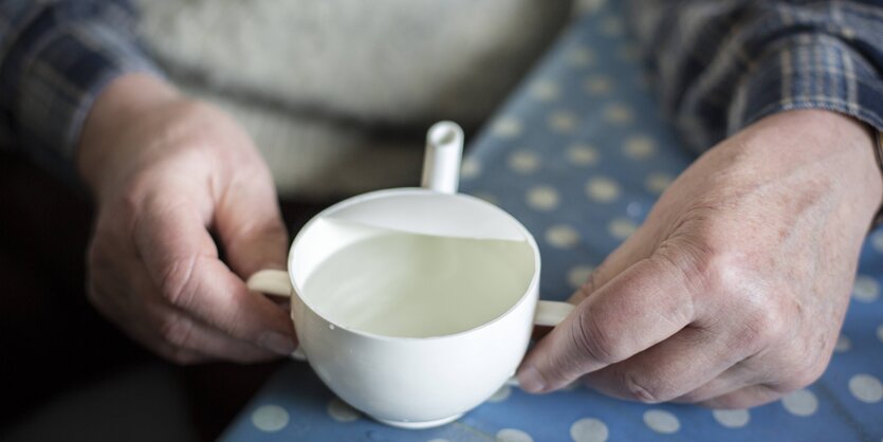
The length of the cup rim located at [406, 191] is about 95 millimetres.
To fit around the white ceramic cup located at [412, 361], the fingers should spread 110 millimetres.
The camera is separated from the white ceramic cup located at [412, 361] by 410 millimetres.
